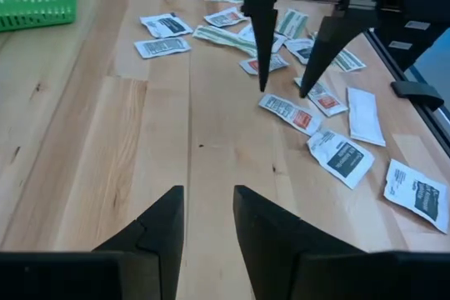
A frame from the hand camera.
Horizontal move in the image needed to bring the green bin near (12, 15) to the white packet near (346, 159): right.
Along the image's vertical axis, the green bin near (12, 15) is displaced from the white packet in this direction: up.
